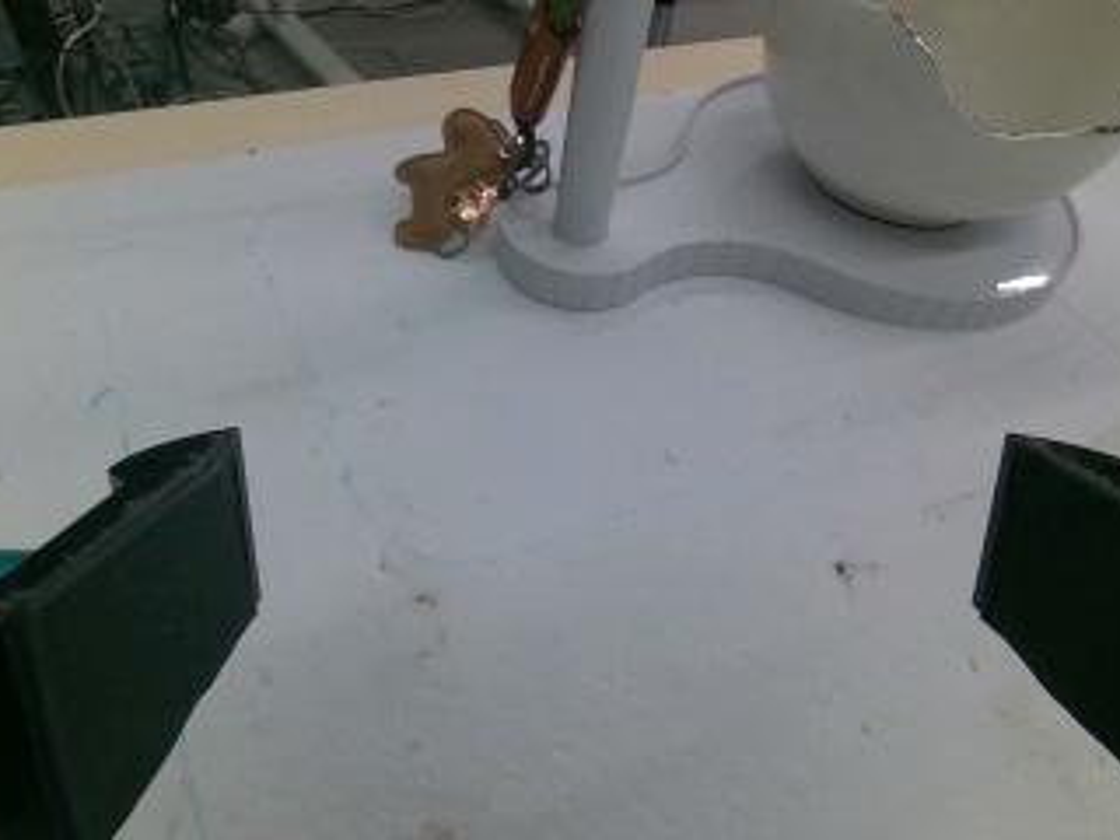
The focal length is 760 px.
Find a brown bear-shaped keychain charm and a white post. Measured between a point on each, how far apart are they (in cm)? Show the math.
Brown bear-shaped keychain charm: pixel (453, 180), depth ~ 27.8 cm
White post: pixel (586, 155), depth ~ 24.8 cm
Offset across the image ~ 4.7 cm
Depth offset = 27.8 - 24.8 = 3.0 cm
Distance = sqrt(offset across the image**2 + depth offset**2) = sqrt(4.7**2 + 3.0**2) = 5.6 cm
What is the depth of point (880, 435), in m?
0.246
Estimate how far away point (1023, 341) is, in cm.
28.3
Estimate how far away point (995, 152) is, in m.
0.243
